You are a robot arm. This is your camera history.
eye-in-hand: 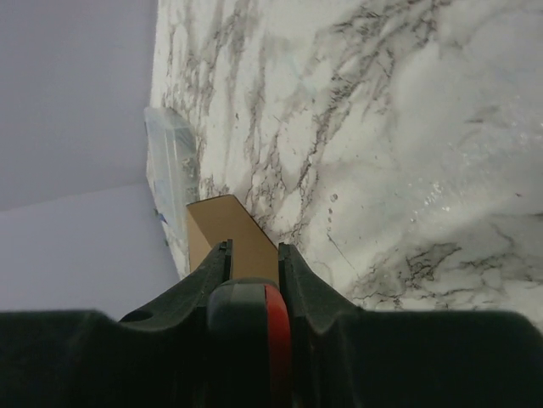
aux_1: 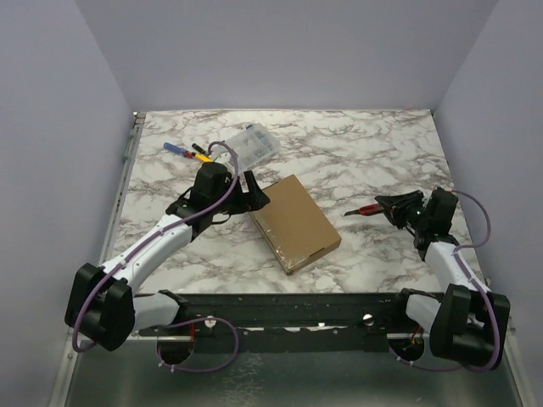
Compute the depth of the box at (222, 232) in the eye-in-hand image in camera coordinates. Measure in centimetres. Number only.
36.8
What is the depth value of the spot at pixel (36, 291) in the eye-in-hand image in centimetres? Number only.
82.8
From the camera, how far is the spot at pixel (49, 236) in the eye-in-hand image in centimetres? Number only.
88.7
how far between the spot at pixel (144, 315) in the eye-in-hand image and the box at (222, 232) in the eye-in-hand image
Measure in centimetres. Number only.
29.8
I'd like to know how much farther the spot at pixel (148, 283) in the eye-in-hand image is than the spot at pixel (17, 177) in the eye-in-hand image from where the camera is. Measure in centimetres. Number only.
14.5
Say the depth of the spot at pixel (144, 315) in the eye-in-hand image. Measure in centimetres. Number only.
7.1
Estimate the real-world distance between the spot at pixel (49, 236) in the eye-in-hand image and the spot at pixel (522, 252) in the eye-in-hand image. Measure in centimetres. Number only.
103.2
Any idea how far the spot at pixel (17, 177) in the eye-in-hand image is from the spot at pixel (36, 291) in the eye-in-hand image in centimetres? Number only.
28.7
